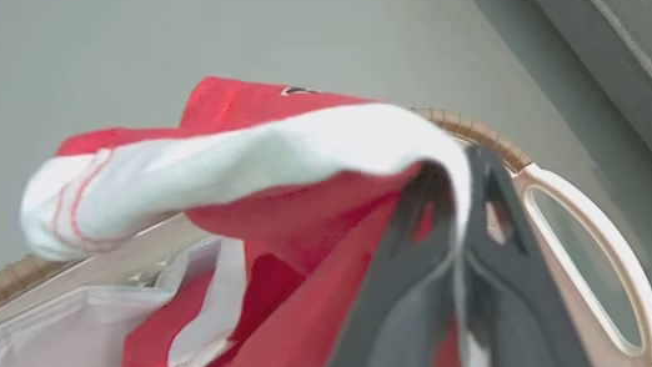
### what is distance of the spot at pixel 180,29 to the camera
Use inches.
The depth is 18.2 in.

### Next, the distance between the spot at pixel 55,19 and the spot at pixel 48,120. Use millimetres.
I'd say 78 mm.

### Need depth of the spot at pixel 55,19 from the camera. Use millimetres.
448 mm.

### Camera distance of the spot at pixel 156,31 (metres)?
Its depth is about 0.458 m.

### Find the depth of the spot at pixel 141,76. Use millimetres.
About 443 mm from the camera.

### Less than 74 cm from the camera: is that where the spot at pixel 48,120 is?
yep

